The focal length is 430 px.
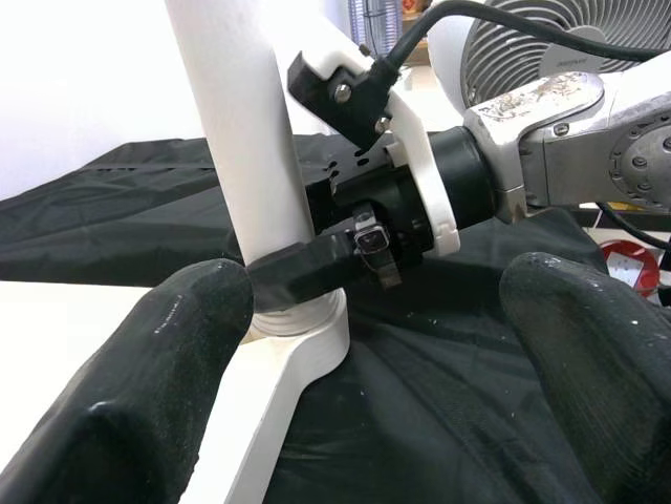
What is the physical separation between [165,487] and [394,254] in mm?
142

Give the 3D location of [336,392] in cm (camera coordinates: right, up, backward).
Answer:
(-0.2, -7.6, -22.6)

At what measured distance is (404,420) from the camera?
8.06 inches

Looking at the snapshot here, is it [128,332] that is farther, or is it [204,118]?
[204,118]

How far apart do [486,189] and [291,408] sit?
0.459 ft

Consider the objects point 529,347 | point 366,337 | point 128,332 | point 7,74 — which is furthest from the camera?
point 7,74

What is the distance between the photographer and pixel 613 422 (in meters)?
0.063

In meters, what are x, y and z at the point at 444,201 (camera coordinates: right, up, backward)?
(0.043, 0.020, -0.174)

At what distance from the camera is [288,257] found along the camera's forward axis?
17.9 cm

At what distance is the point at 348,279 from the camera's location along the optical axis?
18.4cm

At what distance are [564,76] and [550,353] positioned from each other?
15.2 centimetres

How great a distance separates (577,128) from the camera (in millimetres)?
171

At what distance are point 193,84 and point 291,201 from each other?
0.060 meters

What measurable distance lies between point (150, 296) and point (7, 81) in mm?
587

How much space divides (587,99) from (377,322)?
0.160 metres

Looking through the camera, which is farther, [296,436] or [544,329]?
[296,436]

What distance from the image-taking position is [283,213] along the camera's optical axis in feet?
0.600

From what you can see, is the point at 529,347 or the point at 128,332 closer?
the point at 128,332

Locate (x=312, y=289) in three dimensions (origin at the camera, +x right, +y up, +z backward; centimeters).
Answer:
(-1.2, -1.7, -18.2)

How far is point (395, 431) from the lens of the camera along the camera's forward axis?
20.1cm

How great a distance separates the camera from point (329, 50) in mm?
146

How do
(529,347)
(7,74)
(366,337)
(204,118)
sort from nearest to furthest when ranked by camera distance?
(529,347) → (204,118) → (366,337) → (7,74)

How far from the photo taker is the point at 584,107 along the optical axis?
17.1cm
